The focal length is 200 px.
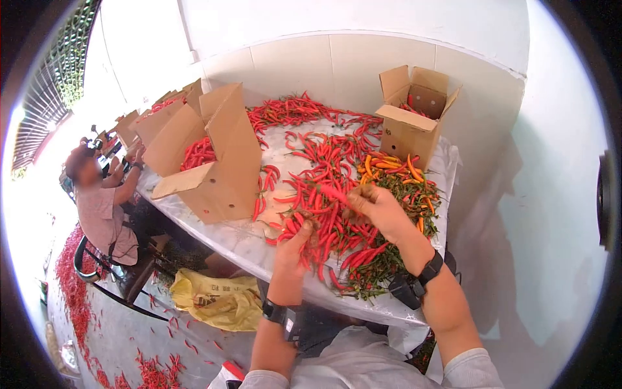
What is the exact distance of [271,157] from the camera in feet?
2.106

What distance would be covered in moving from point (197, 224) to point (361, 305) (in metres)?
0.466

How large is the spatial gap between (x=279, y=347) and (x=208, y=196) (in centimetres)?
34.1

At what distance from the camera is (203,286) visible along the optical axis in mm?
818

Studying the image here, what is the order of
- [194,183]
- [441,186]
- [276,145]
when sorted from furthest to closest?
[276,145] > [441,186] > [194,183]

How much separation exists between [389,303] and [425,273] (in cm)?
9.5

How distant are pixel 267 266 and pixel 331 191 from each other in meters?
0.209

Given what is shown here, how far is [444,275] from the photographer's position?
0.253 m

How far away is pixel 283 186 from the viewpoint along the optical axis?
54.5 cm

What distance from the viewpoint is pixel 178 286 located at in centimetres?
76.6

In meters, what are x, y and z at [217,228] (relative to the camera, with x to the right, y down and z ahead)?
(-0.244, 0.072, 0.481)

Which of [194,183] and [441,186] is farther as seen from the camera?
[441,186]

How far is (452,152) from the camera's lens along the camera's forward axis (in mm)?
617

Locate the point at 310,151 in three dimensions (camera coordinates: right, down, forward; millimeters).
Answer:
(1, -158, 627)

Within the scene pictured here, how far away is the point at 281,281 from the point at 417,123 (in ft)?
1.342

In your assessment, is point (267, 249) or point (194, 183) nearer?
point (194, 183)

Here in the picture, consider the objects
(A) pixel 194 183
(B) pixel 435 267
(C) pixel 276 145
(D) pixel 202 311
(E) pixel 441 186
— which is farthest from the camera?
(D) pixel 202 311

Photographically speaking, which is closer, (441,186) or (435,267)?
(435,267)

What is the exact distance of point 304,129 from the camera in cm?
74.2

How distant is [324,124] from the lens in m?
0.752

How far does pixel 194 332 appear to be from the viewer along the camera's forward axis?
0.867 metres

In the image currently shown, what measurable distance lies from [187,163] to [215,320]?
2.817 ft

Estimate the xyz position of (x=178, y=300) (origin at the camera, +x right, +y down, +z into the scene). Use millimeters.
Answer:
(-664, 505, 752)
